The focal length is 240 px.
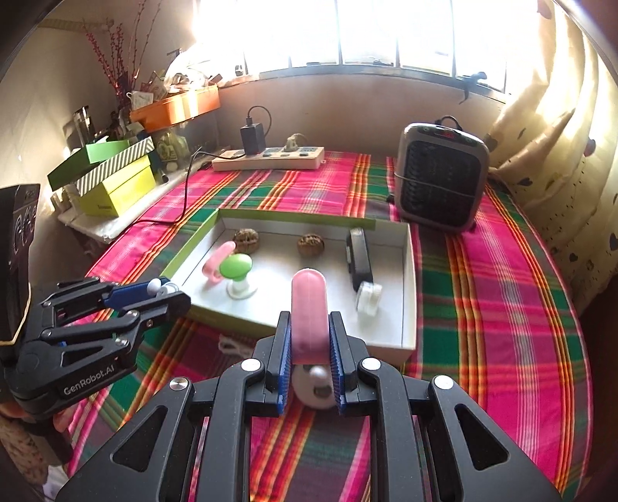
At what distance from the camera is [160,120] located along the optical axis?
0.46 m

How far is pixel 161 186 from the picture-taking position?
0.50 meters

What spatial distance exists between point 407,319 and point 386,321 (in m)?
0.02

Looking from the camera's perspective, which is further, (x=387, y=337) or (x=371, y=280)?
(x=371, y=280)

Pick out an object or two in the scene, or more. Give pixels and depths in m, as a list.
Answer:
- pink clip [308, 309]: 0.110 m

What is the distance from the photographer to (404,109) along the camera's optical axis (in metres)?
0.45

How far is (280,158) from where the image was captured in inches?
17.71

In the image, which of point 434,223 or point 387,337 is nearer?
point 387,337

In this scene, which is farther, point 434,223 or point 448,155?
point 434,223

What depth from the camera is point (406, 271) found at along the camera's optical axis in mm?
226

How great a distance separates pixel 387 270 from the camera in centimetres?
24.1

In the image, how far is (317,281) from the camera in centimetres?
11.6

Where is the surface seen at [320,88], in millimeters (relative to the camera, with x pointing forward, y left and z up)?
(486, -33, 429)

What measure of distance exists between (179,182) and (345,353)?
58.3 centimetres

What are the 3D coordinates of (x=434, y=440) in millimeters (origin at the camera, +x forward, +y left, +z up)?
(49, -39, -56)

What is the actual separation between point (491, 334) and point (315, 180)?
0.36 m

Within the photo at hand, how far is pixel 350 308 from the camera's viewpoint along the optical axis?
21.3 cm

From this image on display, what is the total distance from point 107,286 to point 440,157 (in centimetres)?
34.5
